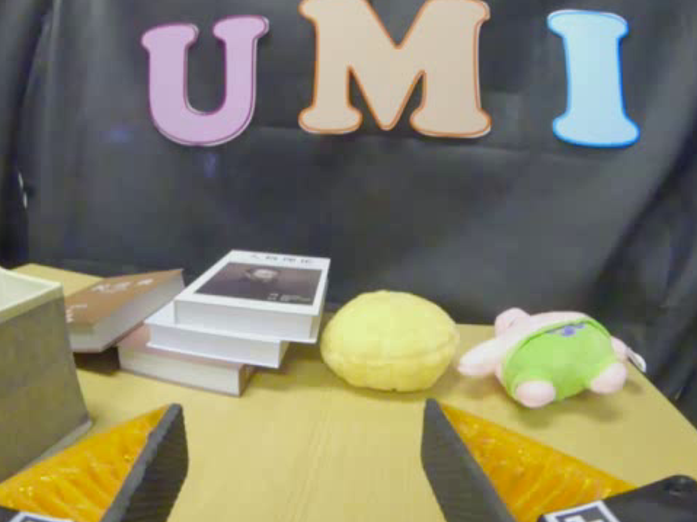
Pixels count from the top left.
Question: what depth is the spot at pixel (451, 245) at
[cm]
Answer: Around 94.9 cm

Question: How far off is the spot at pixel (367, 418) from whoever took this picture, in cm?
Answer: Around 50.5 cm

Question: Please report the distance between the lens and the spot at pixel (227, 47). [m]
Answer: Around 0.965 m

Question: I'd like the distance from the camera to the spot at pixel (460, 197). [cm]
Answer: Around 93.0 cm

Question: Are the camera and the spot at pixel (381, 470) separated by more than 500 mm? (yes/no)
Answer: No

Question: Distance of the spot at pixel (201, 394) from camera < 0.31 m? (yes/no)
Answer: No

